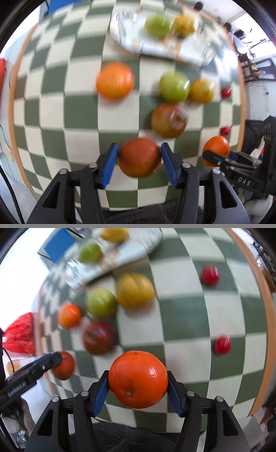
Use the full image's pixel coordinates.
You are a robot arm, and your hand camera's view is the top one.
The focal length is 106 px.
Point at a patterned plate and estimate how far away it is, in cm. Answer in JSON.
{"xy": [124, 31], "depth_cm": 19.9}
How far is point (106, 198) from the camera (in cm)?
22.1
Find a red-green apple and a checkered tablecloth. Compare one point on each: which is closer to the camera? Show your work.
Red-green apple: at (169, 119), depth ≈ 17.4 cm
Checkered tablecloth: at (82, 110), depth ≈ 20.6 cm
Compare the depths: 17.4 < 20.6
Closer: red-green apple
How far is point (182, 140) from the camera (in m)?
0.242
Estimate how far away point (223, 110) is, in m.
0.262
